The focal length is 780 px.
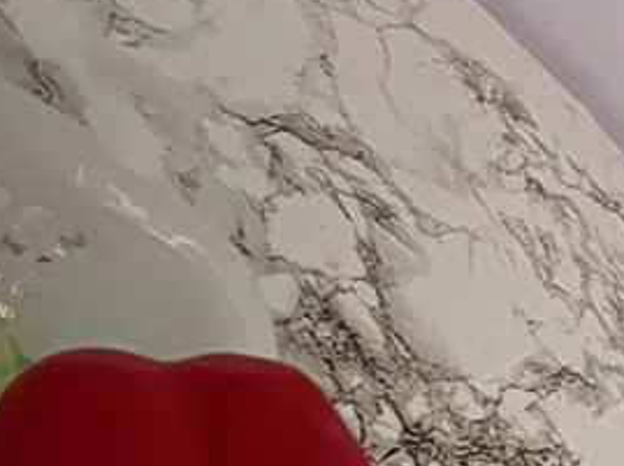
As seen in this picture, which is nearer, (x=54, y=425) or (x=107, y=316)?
(x=54, y=425)

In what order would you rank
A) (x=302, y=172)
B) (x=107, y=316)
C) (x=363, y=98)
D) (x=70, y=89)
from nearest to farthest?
1. (x=107, y=316)
2. (x=70, y=89)
3. (x=302, y=172)
4. (x=363, y=98)

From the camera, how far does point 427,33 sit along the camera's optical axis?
0.471 metres

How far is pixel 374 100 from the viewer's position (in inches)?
16.34

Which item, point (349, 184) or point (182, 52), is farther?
point (349, 184)

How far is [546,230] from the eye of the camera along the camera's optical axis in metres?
0.503

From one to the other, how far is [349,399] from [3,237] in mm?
206

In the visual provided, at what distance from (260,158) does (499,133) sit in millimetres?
209

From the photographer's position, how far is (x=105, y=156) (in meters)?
0.170

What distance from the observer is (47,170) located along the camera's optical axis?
16.2 centimetres

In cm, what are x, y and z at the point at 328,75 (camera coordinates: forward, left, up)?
(39.4, -0.9, 8.0)

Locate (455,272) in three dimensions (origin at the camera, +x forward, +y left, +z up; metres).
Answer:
(0.422, -0.078, -0.021)

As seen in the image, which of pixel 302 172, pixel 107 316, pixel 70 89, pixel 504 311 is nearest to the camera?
pixel 107 316

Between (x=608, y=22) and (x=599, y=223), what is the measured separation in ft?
0.489

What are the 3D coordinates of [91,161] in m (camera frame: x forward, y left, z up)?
(0.168, 0.048, 0.016)

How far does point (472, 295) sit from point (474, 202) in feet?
0.189

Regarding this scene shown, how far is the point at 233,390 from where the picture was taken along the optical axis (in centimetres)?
9.4

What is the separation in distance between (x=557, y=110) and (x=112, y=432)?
538mm

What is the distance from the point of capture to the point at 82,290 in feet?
0.604

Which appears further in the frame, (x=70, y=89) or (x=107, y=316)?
(x=70, y=89)

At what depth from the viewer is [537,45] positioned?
570 millimetres

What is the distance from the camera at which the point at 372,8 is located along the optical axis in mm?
438

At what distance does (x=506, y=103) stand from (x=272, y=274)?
25.6cm
